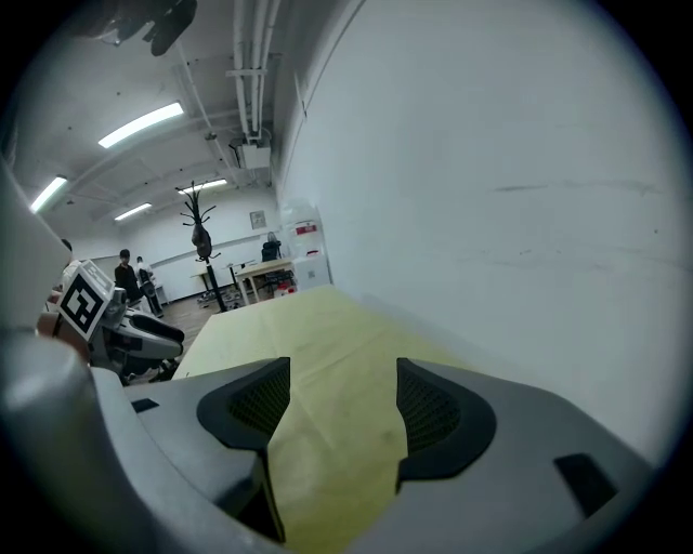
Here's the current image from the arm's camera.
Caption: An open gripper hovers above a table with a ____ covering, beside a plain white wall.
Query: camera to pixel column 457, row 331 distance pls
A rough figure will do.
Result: 44 centimetres
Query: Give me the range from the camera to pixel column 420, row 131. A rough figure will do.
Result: 36 centimetres
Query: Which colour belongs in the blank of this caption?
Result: Yellow
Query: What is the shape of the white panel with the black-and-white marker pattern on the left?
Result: Square
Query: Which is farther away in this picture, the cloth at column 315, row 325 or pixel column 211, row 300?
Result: Pixel column 211, row 300
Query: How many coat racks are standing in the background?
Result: There is one coat rack.
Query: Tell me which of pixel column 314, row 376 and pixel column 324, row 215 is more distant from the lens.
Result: Pixel column 324, row 215
